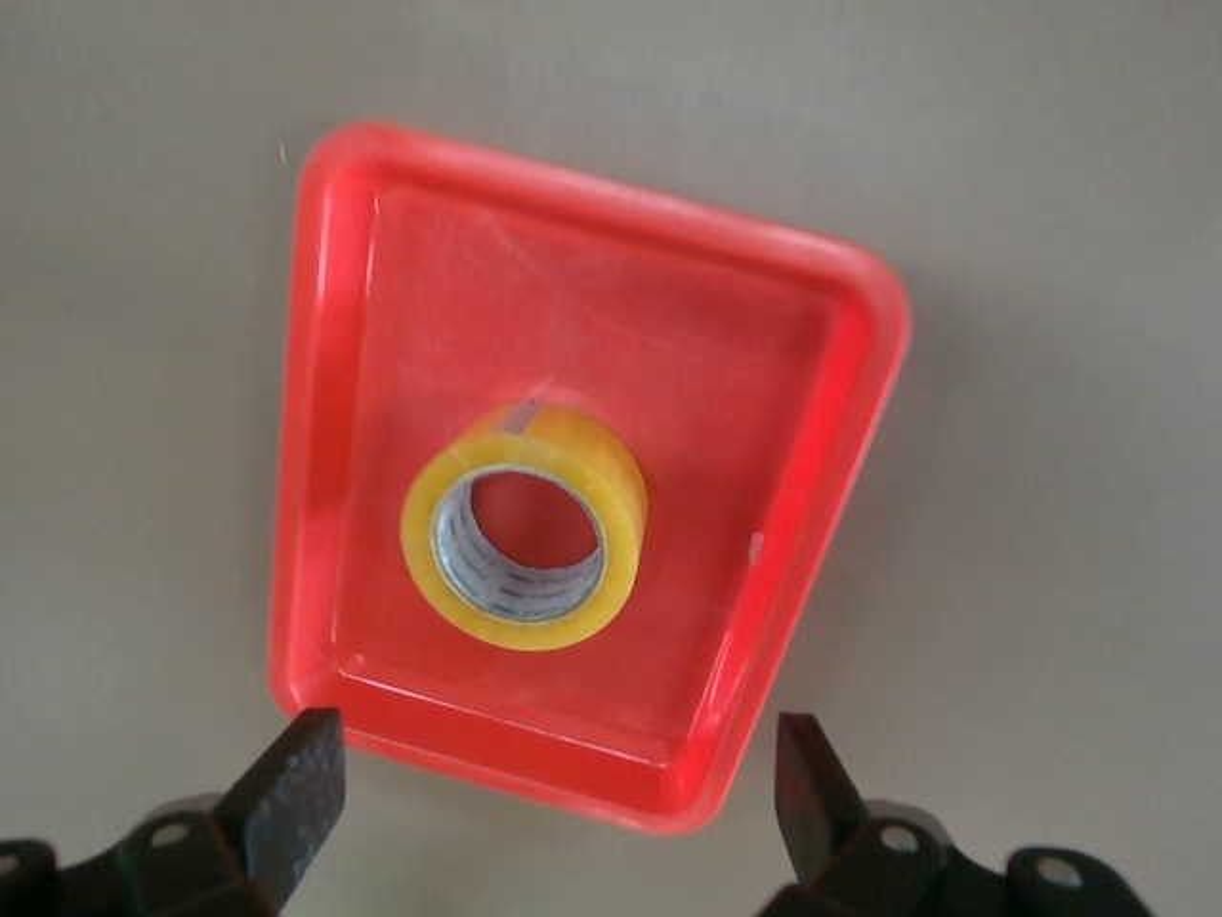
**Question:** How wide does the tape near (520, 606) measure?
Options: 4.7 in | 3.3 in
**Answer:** 4.7 in

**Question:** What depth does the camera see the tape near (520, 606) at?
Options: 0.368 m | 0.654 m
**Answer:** 0.368 m

